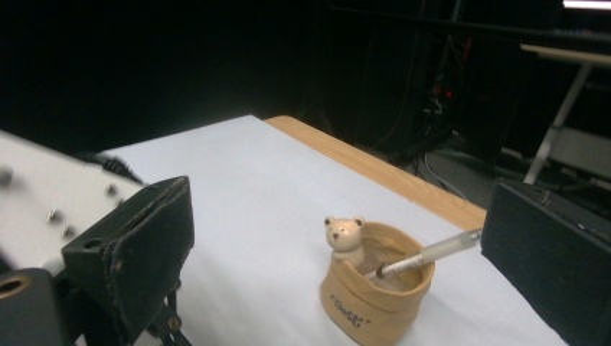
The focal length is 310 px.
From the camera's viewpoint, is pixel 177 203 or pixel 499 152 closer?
pixel 177 203

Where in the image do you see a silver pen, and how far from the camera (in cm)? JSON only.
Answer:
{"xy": [433, 254], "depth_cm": 23.0}

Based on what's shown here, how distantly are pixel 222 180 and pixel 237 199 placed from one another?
53mm

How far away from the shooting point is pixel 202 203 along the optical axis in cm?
41.2

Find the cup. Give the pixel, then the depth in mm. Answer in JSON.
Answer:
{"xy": [375, 296], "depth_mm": 221}

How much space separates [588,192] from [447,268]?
5.897 feet

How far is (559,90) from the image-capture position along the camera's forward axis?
1.38 m

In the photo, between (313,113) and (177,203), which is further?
(313,113)

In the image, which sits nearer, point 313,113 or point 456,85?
point 313,113

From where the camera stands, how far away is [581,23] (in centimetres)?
119.2

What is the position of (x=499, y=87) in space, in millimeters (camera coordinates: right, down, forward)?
(992, -436, 1589)

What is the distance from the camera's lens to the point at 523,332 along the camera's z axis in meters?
0.28

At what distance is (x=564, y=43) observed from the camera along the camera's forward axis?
84.6cm

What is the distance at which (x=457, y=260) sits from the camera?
347mm

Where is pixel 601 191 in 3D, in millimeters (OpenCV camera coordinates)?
(1529, 95, 1606)

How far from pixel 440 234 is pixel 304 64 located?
1.31 metres

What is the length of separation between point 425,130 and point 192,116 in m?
1.35

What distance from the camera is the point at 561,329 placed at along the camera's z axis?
0.07 metres

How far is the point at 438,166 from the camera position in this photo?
5.964 ft
